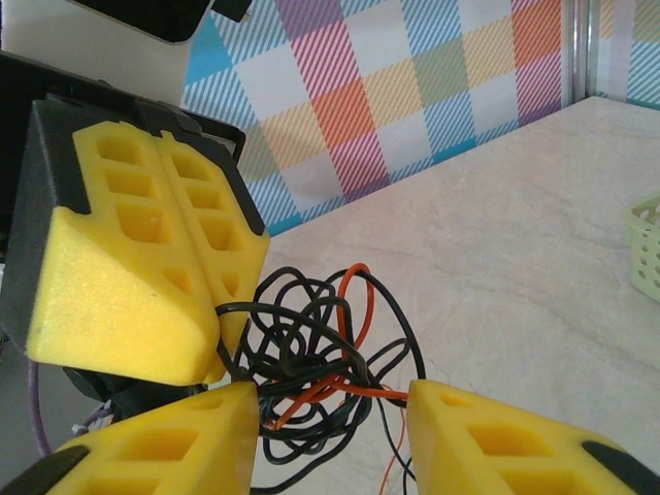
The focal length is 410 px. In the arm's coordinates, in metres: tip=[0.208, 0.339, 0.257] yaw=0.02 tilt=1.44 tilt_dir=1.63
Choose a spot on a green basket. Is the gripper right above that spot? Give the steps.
Green basket: at (640, 216)
Going straight down, the gripper lands: below the picture
Error right in the picture ≈ 0.224 m
Error up in the picture ≈ 0.237 m
Picture right, in the arm's axes = (cos(yaw), sin(yaw)) = (cos(0.02), sin(0.02)) = (1.000, 0.020)
Picture up, in the arm's axes = (-sin(yaw), cos(yaw)) = (-0.020, 1.000)
Move = error right × picture right + error up × picture up = 0.224 × (1.000, 0.020) + 0.237 × (-0.020, 1.000) = (0.219, 0.241) m
Goal = tip + move = (0.208, 0.339) + (0.219, 0.241) = (0.427, 0.580) m
Distance to move = √(0.219² + 0.241²) = 0.326 m
Lined up (within 0.02 m)? 0.326 ≥ 0.02, so no
